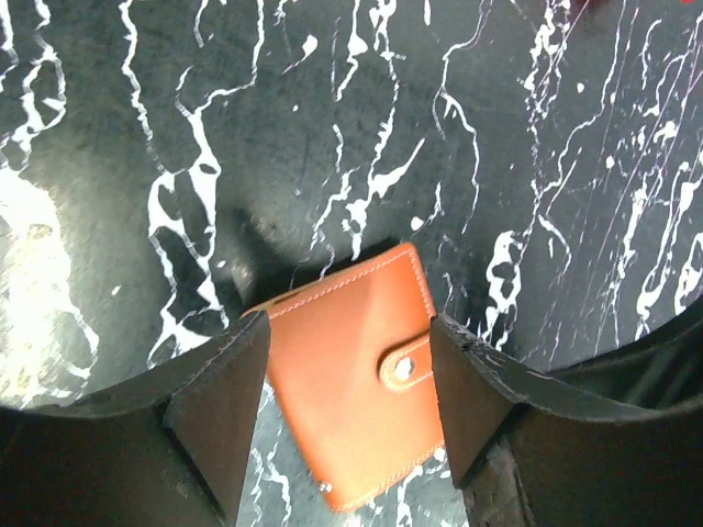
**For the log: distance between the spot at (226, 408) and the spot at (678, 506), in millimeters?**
87 mm

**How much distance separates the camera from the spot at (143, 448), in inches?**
2.5 in

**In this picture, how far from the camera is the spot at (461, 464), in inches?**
4.2 in

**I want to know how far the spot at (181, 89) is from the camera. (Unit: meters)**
0.158 m

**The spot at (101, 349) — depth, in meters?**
0.161 m

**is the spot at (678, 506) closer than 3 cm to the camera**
No

